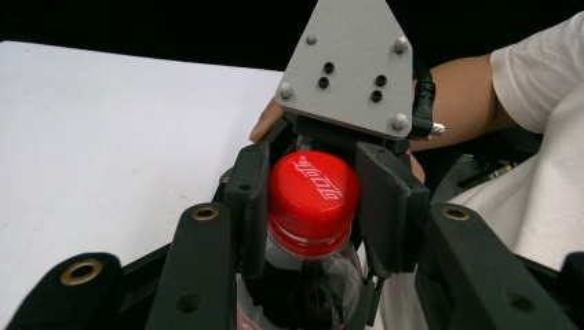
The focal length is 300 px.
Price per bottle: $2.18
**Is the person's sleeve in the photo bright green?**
No, it's white.

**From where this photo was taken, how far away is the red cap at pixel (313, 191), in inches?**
3.7 inches

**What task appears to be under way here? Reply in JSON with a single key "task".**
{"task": "gripping a capped drink bottle with a two-jaw gripper"}

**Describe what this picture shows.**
A black gripper's jaws surround the red cap of a bottle holding dark liquid, with a white tabletop to the left and a person in a white shirt to the right.

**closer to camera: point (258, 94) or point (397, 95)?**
point (397, 95)

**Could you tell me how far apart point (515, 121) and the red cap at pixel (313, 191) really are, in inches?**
13.3 inches

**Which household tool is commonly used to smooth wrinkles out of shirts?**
A clothes iron

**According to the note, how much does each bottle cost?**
Each bottle costs $2.18.

